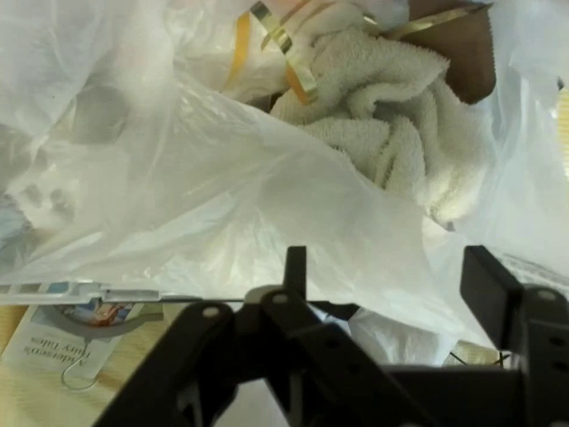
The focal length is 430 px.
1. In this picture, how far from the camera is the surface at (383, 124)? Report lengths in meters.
0.244 m
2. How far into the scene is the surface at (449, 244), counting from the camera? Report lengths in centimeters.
26.0 cm
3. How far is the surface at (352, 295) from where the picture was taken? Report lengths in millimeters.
247 mm
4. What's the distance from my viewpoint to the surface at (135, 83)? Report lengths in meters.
0.228 m
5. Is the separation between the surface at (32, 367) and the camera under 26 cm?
no
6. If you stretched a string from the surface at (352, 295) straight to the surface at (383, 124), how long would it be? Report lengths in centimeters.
9.9 cm
